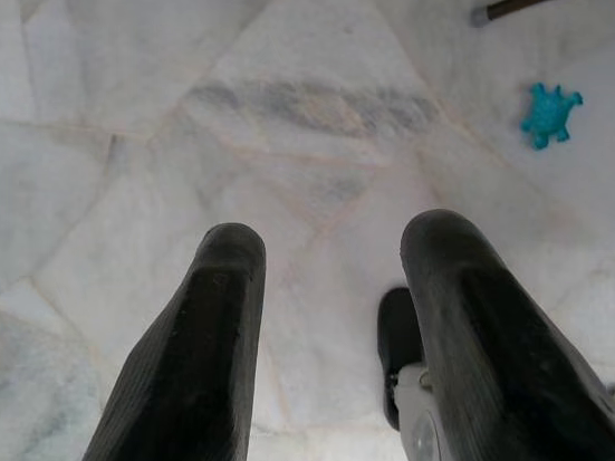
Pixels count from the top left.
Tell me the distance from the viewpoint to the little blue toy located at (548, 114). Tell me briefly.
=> Roughly 0.613 m from the viewpoint.
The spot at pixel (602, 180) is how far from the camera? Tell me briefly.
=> 0.615 m or so.
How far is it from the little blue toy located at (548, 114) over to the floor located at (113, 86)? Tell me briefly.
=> Roughly 0.655 m in a straight line.
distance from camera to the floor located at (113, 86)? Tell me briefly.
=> Approximately 0.726 m.
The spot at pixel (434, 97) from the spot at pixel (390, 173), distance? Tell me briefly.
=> Looks like 0.127 m.
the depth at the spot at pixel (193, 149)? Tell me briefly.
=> 0.697 m.
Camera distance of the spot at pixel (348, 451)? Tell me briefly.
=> Close to 0.642 m.
